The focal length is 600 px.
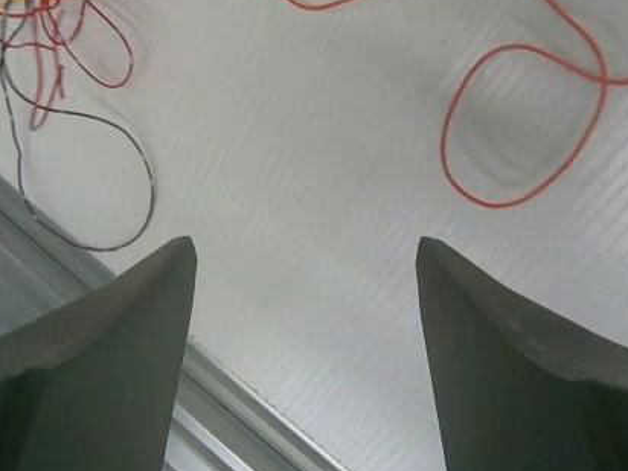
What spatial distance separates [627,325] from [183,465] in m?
0.25

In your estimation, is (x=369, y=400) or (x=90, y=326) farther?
(x=369, y=400)

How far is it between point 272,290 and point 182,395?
0.296 feet

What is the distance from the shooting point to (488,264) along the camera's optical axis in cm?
25.8

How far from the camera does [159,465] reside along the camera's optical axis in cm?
12.1

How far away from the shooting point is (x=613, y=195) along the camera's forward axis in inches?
9.18

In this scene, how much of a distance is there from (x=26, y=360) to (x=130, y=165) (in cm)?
24.9

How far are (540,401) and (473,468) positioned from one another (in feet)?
0.12

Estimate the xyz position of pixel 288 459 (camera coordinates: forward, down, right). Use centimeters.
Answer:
(32.4, 11.8, -1.3)

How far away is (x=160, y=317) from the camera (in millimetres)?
119

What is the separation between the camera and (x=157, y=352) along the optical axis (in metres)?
0.12

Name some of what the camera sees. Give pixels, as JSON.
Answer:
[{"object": "bright red cable", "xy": [506, 110]}]

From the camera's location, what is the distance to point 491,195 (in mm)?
250

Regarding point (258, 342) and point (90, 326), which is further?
point (258, 342)

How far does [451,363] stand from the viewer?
0.384ft

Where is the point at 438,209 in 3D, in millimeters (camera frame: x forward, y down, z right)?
(260, -12, 55)

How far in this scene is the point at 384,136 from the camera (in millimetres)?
260

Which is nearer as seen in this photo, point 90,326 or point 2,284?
point 90,326
